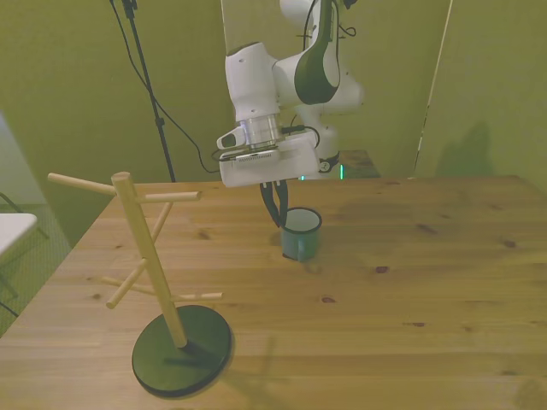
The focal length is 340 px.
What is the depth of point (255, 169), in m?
0.660
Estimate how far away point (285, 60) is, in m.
0.638
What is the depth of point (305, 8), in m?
0.684
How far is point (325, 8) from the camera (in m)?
0.643
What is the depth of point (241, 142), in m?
0.629
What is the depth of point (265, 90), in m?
0.597
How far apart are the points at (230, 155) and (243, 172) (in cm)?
4.3
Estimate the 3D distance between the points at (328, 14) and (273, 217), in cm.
40.5
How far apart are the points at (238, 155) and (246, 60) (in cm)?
17.1
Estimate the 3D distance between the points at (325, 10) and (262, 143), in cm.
28.4
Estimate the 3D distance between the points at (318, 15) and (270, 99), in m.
0.199
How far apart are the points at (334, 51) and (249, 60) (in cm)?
17.0
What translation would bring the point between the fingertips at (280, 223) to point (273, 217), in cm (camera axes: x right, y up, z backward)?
-1.4, 1.3, 1.2
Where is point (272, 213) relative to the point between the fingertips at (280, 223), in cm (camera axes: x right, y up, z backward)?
-1.8, 2.2, 1.5
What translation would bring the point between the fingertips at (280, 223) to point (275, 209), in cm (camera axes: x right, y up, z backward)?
-1.1, 2.9, 1.6
